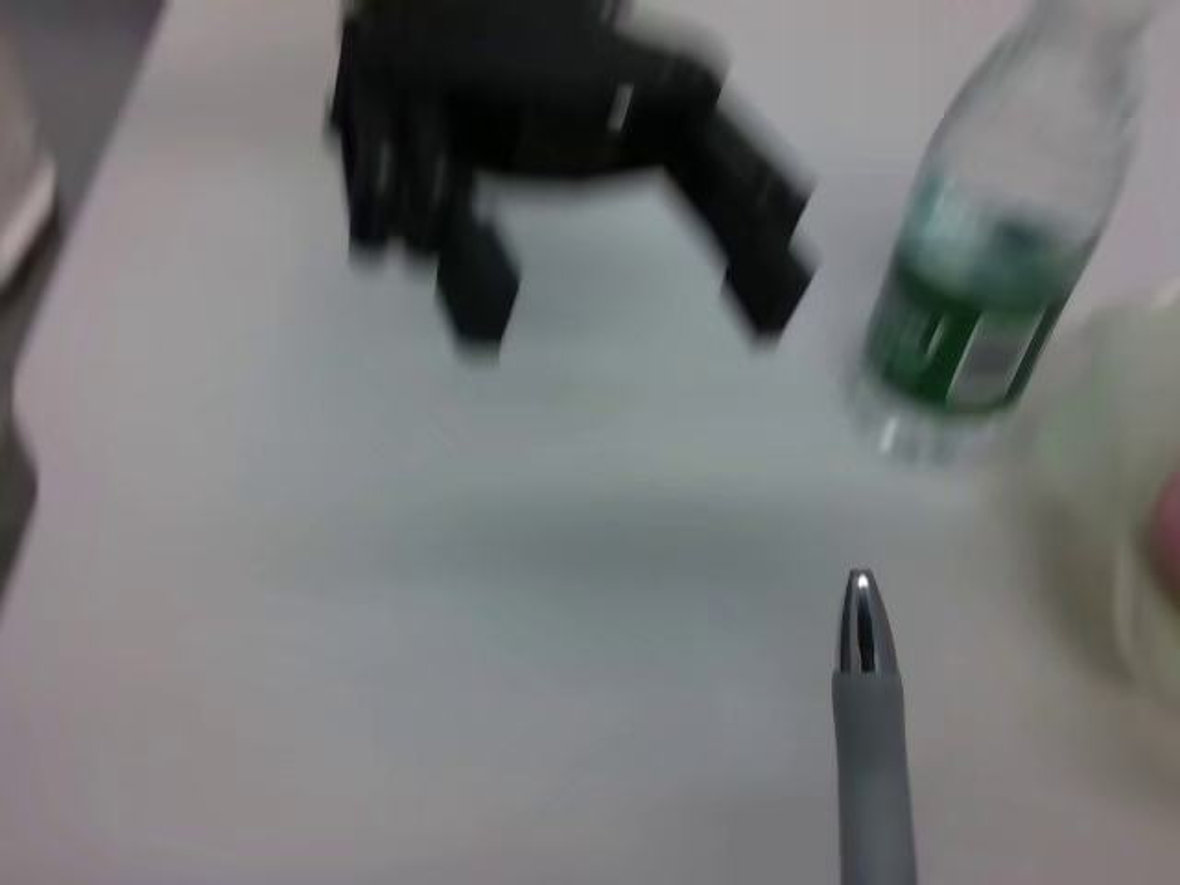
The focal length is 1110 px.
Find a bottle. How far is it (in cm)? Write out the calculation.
Pixel: (1026, 161)
Edges: (916, 185), (1088, 257)
Span in the image = √((1088 - 916)² + (257 - 185)²) = 186 px
True span ≈ 5.8 cm
Depth = focal length × true span / span in the image = 1110 × 5.8 / 186 = 34.6 cm
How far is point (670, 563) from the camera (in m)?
0.393
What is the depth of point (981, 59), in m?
0.647
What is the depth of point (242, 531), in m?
0.392
